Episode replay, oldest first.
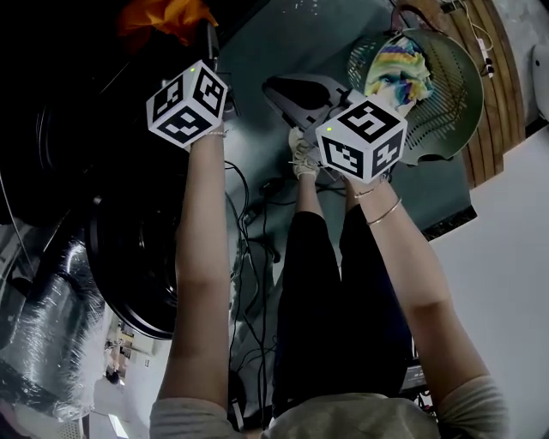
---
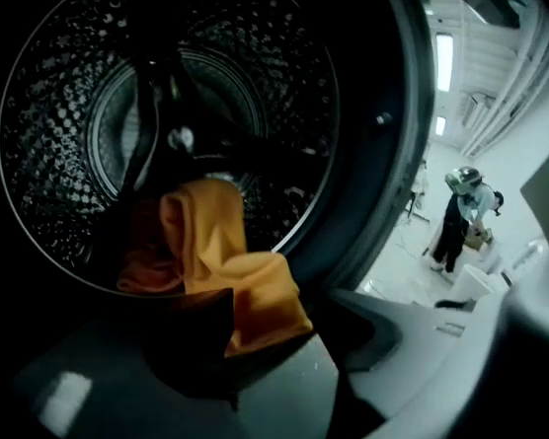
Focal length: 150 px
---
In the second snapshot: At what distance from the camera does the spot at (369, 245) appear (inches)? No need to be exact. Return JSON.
{"result_in": 7}
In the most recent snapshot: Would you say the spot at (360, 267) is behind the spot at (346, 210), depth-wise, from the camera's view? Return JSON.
{"result": true}
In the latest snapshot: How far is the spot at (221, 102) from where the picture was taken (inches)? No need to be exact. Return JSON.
{"result_in": 14}
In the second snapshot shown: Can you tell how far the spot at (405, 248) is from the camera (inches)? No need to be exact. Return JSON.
{"result_in": 66}
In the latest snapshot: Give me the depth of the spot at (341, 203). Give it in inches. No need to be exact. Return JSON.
{"result_in": 7}
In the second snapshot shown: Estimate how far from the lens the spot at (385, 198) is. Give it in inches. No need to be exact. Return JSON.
{"result_in": 6}
